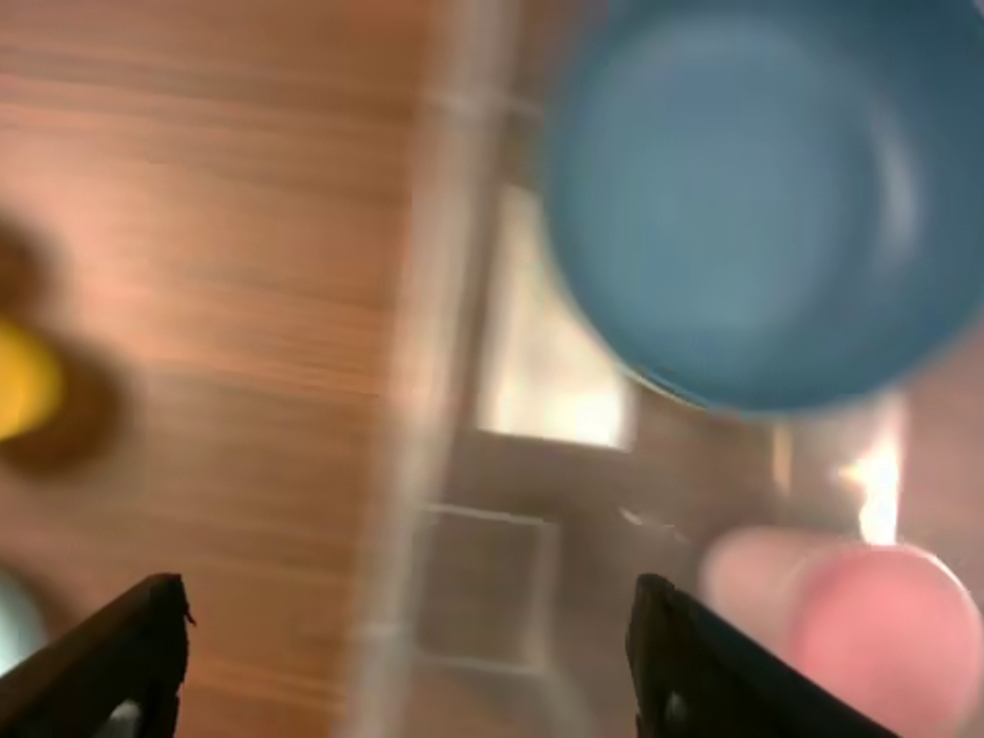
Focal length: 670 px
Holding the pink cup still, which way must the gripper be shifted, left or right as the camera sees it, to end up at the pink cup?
right
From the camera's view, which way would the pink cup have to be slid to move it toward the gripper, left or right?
left
